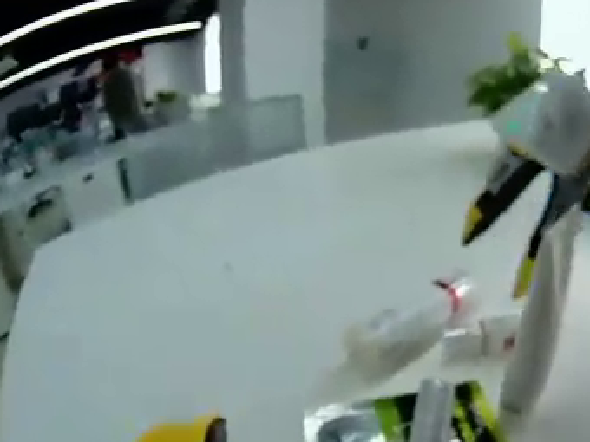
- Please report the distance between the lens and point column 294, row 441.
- 26.9 centimetres
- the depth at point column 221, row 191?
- 94.5 centimetres
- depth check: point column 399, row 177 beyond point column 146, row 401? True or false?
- True
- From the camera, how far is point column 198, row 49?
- 436.1 centimetres
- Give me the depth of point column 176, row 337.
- 42.7 centimetres
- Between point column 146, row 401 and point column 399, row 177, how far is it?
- 71.5 centimetres
